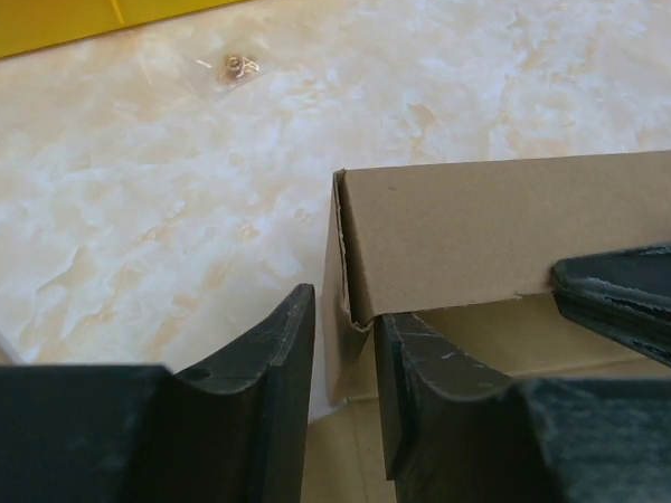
The yellow tray @ <29, 7> is on the left or the right of the end effector? Tell me briefly.
Should be left.

